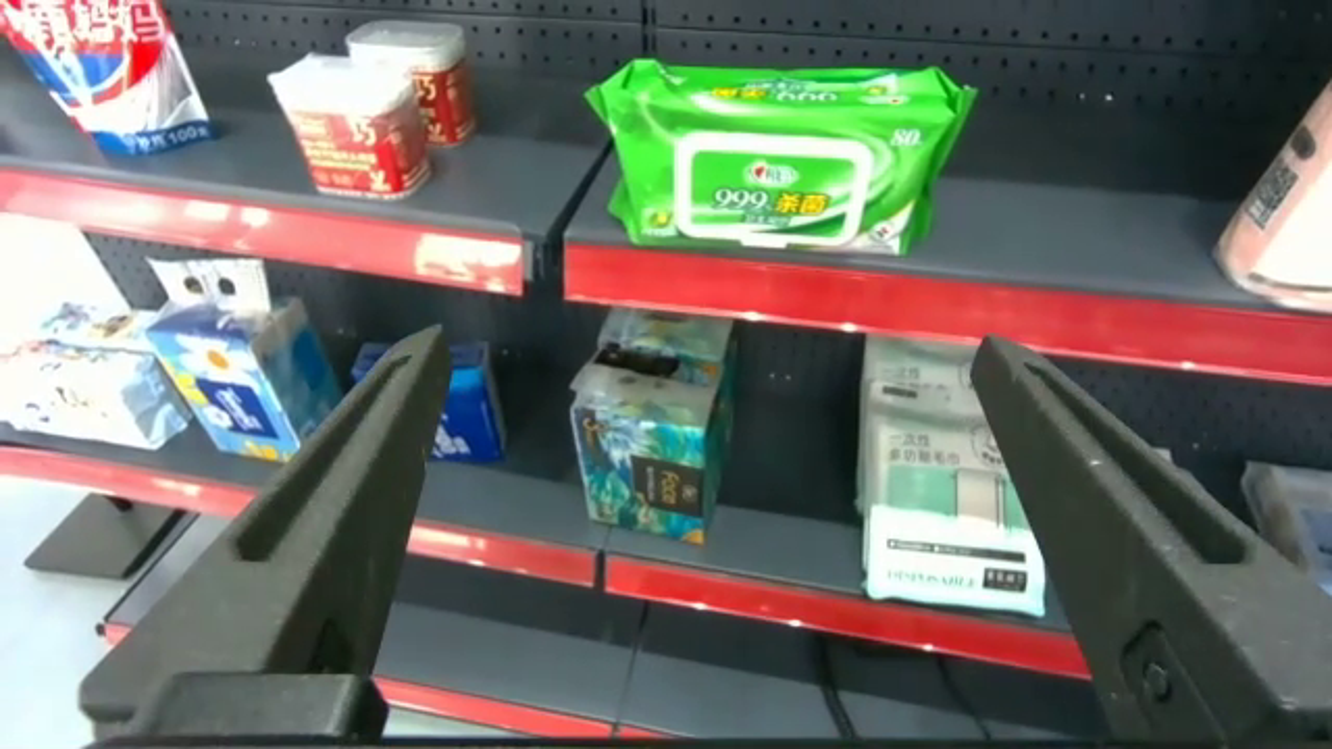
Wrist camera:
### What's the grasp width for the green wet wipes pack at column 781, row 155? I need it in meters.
0.107

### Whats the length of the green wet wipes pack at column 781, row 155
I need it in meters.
0.197

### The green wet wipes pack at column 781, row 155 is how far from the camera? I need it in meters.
0.400

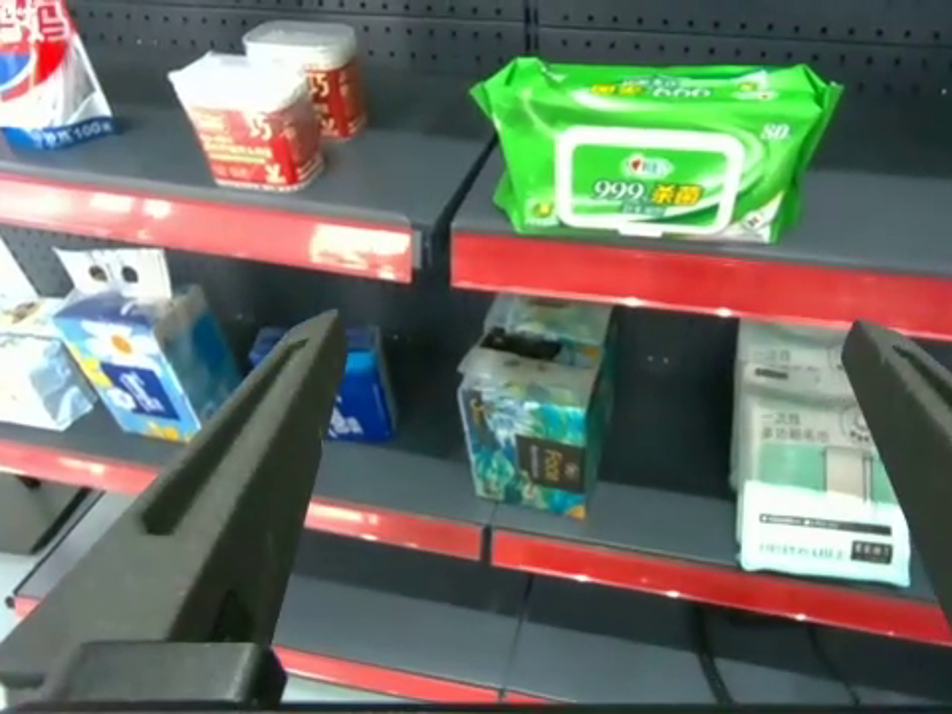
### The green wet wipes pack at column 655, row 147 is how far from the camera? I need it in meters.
0.401

